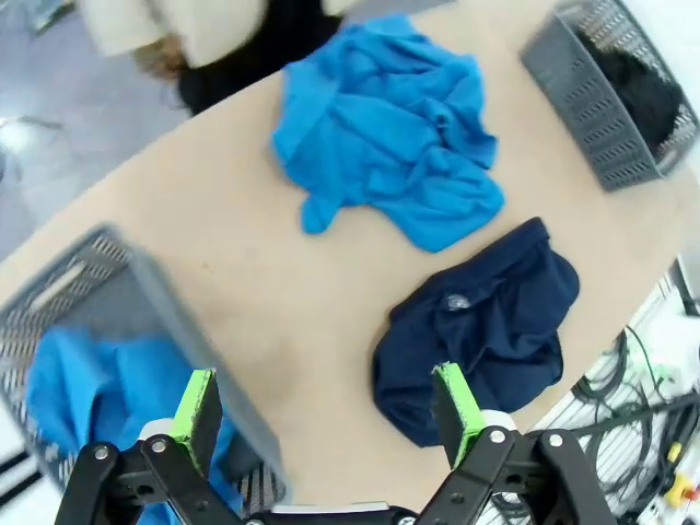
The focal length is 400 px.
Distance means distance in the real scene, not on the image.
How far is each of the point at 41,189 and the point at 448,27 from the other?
1.49 meters

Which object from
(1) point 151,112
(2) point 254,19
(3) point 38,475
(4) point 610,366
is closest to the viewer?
(3) point 38,475

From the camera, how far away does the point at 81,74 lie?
1235mm

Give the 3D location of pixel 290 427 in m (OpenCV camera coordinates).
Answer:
(-0.069, 0.189, 0.437)

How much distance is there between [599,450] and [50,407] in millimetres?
933

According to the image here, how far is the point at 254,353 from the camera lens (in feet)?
1.44

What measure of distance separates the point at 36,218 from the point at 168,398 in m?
1.37

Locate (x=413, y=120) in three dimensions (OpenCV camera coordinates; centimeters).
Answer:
(7.5, -16.8, 43.6)

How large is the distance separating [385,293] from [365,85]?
255 mm

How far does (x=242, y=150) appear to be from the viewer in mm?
457

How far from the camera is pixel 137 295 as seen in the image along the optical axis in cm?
41.7

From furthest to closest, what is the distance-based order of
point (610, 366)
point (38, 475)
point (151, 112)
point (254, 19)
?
point (151, 112) > point (610, 366) > point (254, 19) > point (38, 475)

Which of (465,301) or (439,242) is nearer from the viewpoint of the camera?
(465,301)

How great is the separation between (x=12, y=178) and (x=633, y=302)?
197.4 centimetres

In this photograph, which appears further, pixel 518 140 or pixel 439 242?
pixel 518 140

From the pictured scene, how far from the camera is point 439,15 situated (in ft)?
1.72

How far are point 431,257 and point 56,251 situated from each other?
47.8cm

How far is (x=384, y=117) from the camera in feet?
1.41

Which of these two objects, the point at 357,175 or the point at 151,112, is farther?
the point at 151,112

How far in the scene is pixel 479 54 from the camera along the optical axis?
20.76 inches

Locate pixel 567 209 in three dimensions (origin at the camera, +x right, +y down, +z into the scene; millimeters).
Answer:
(322, -83, 526)

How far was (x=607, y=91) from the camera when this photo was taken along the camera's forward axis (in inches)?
16.67

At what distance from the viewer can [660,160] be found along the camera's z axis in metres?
0.51
